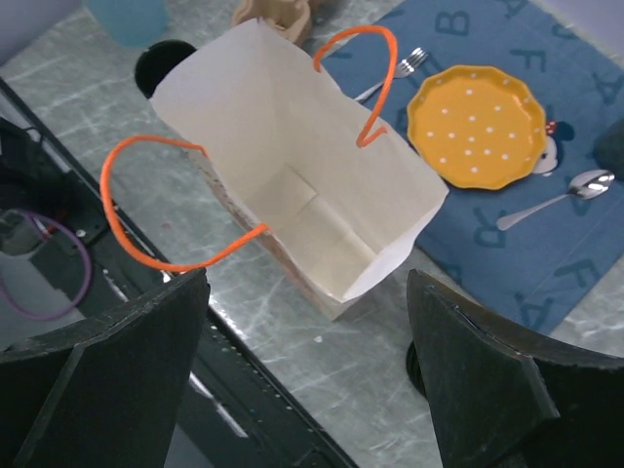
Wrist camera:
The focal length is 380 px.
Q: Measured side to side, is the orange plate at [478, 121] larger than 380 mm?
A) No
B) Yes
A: A) No
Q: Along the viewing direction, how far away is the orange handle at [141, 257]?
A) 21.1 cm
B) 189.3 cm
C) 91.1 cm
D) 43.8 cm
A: A) 21.1 cm
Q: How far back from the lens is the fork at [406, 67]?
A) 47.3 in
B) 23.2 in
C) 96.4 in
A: B) 23.2 in
